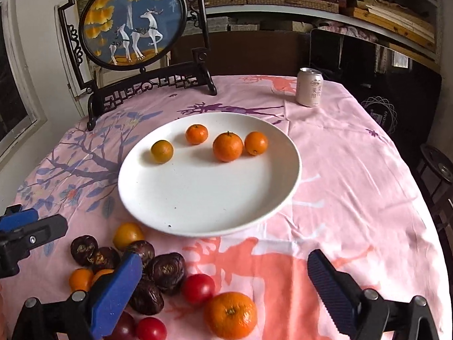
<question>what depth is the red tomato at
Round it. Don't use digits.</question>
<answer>seventeen centimetres</answer>
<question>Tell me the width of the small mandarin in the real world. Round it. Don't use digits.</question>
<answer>four centimetres</answer>
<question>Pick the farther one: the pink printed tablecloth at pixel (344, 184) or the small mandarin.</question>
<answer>the small mandarin</answer>
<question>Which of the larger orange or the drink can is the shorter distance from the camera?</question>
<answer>the larger orange</answer>
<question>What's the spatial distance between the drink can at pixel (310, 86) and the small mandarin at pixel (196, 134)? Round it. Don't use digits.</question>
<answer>thirty centimetres</answer>
